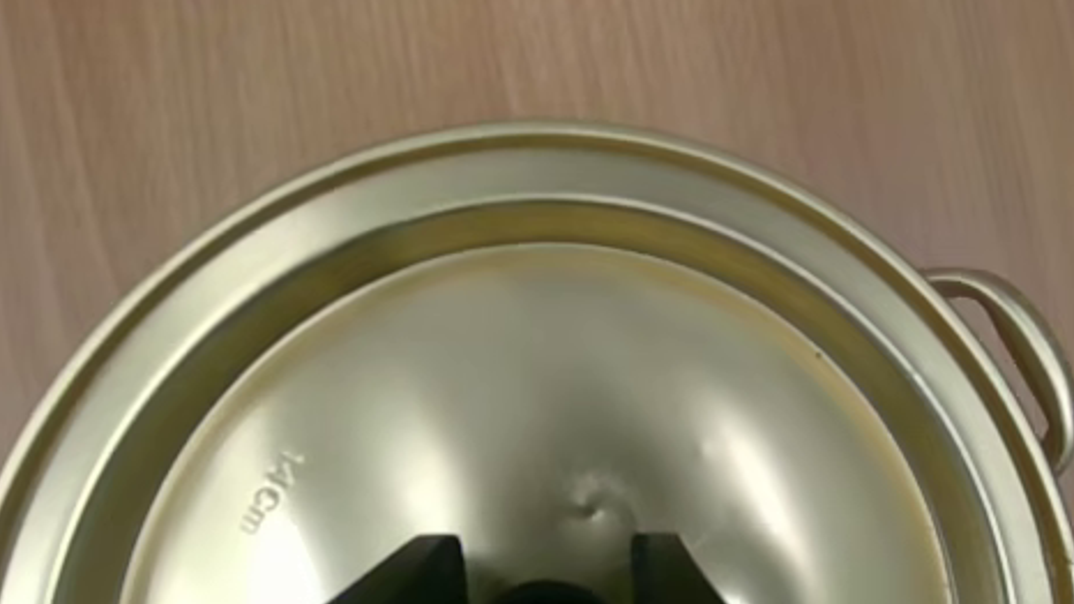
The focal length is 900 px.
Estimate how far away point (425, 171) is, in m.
0.147
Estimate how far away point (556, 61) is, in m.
0.257
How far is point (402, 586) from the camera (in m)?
0.102
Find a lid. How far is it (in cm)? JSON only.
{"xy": [540, 342], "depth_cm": 15.2}
